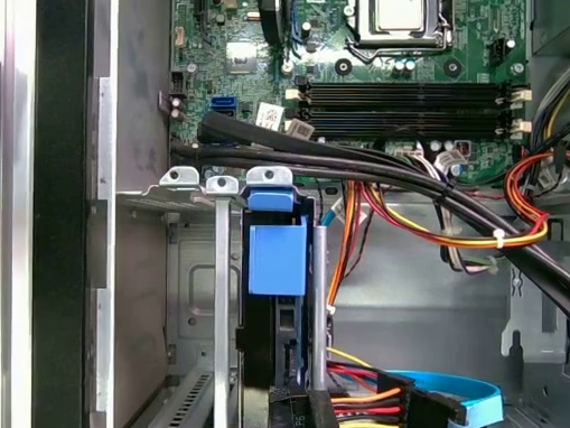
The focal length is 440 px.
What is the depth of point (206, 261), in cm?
32.3
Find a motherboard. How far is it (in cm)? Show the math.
Pixel: (393, 56)
Endpoints: (171, 71), (526, 71)
Size in the image = 526 − 171 = 355 px
Actual size ≈ 24.5 cm
Distance = focal length × actual size ÷ size in the image = 440 × 24.5 ÷ 355 = 30.4 cm
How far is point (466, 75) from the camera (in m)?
0.303
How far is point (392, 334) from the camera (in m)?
0.320
